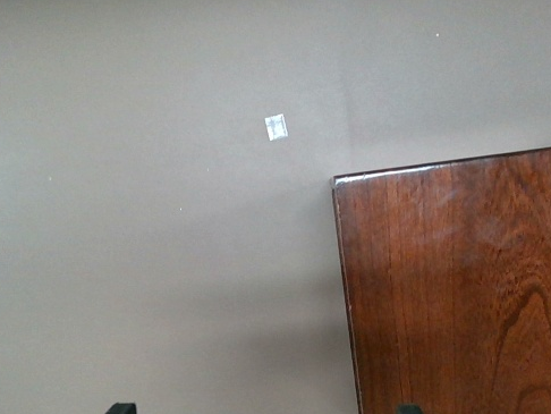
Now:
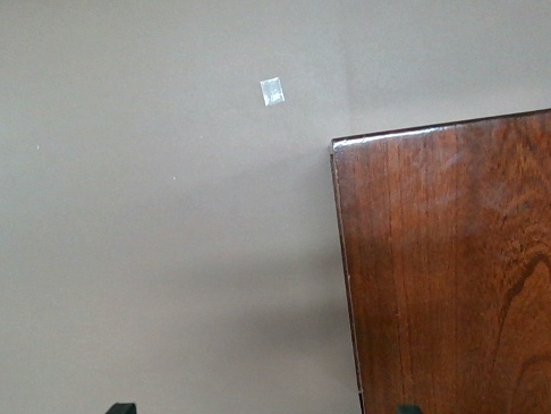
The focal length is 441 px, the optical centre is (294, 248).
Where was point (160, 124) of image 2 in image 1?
[168, 157]
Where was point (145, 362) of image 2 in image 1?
[149, 389]
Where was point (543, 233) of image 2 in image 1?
[536, 265]
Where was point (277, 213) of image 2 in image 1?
[280, 243]
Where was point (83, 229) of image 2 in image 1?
[91, 258]
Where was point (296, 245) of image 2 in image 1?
[299, 274]
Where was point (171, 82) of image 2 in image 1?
[180, 118]
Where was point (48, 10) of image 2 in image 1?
[65, 51]
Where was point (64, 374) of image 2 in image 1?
[68, 401]
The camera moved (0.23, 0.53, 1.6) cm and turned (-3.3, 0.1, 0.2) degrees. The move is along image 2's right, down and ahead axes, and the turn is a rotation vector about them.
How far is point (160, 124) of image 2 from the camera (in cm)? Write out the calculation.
In image 1: (168, 157)
Lens distortion: small
Corrected for the turn = (168, 157) rotated by (3.3, -0.1, -0.2) degrees = (165, 131)
Disparity in y = 131 − 124 = 7 px, too small to triangulate
Estimated depth ≈ 54.7 cm
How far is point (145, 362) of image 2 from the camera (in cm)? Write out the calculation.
In image 1: (149, 389)
Lens distortion: small
Corrected for the turn = (149, 389) rotated by (3.3, -0.1, -0.2) degrees = (151, 362)
Disparity in x = 151 − 145 = 6 px, too small to triangulate
Estimated depth ≈ 61.1 cm
